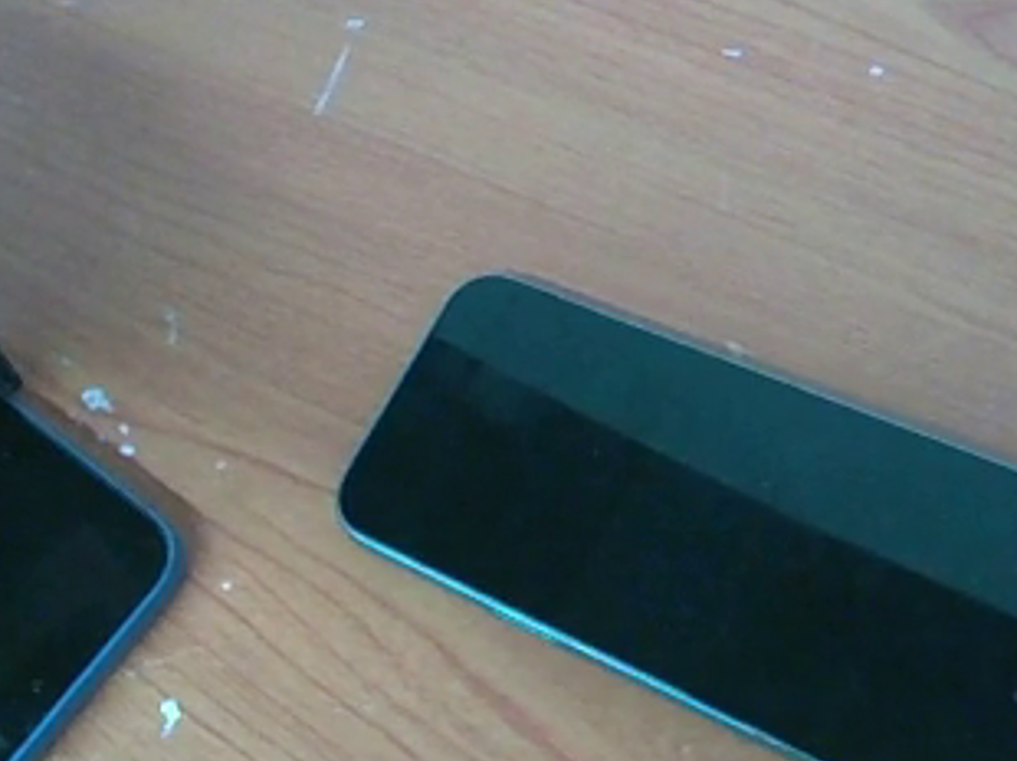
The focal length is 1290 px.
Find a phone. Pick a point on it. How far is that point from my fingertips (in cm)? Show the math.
Where the fingertips would meet: pixel (441, 709), depth ≈ 9.6 cm
Phone: pixel (828, 575), depth ≈ 25.2 cm
Ahead = object depth - fingertip depth = 25.2 - 9.6 = 15.6 cm
Right of the fingertips ≈ 7.9 cm
Down from the fingertips ≈ 2.7 cm
Total distance = sqrt(ahead^2 + right^2 + down^2) = sqrt(15.6^2 + 7.9^2 + 2.7^2) = 17.7 cm
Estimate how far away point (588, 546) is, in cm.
26.5
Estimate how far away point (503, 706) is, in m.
0.26
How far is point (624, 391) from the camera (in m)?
0.28
